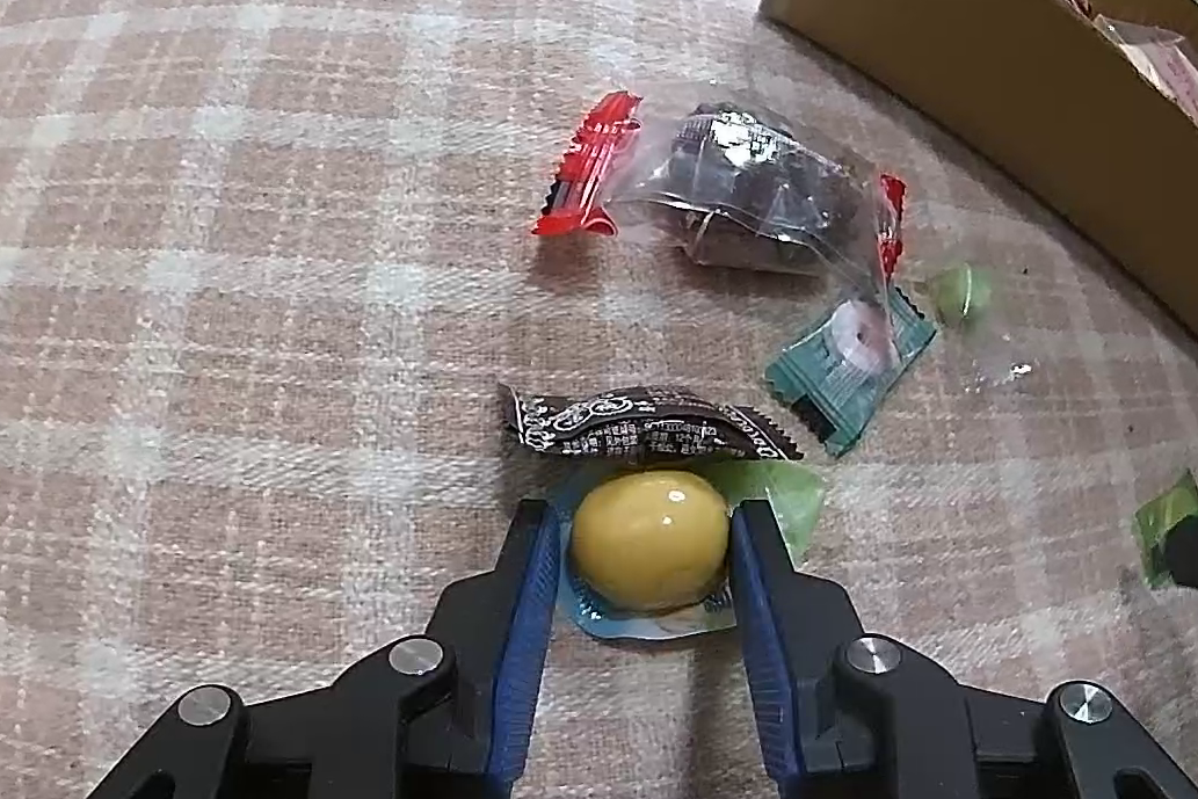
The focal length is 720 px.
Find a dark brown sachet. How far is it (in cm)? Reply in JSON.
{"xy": [647, 431], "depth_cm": 11.4}
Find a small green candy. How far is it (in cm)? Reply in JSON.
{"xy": [963, 292], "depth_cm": 17.9}
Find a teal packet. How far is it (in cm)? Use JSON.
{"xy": [850, 362], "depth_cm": 15.2}
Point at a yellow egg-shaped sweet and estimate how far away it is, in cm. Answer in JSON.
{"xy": [650, 538], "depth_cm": 11.0}
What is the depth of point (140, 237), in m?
0.12
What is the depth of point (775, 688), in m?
0.08
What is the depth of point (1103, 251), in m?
0.21
